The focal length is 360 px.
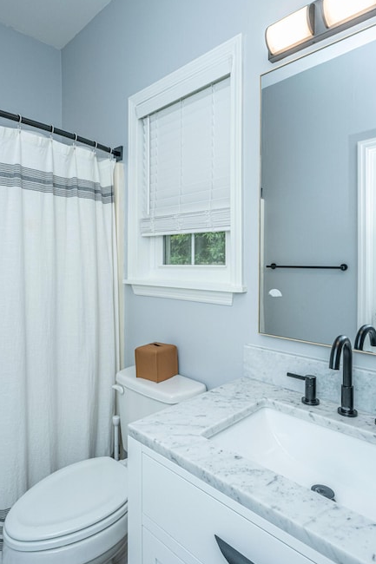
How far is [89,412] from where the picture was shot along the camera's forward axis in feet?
5.82

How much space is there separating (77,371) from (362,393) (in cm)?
124

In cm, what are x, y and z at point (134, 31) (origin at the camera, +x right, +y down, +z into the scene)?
(-27, -127, 176)

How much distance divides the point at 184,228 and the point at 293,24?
32.6 inches

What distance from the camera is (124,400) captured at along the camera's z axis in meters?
1.62

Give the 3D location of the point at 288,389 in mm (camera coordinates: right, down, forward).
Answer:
(331, 349, 1192)

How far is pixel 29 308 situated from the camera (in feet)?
5.16

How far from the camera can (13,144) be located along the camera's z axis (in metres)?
1.50

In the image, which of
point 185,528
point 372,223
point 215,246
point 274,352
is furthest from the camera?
point 215,246

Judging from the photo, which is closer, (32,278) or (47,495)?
(47,495)

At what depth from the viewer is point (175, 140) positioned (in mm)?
1623

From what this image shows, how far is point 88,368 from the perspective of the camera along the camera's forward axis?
176 cm

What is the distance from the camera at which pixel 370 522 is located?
0.61m

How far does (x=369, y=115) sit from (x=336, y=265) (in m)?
0.43

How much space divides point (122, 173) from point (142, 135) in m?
0.23

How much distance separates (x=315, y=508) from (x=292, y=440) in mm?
394

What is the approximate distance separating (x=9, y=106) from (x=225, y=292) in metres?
1.82

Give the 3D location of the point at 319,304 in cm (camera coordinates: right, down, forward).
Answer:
(41, 7, 112)

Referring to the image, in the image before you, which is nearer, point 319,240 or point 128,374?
point 319,240

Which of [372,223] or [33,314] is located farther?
[33,314]

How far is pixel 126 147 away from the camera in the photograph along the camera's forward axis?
1853 millimetres

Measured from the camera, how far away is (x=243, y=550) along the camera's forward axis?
27.0 inches

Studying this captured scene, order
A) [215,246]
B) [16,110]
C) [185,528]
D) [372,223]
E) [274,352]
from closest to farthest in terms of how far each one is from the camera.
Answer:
[185,528], [372,223], [274,352], [215,246], [16,110]
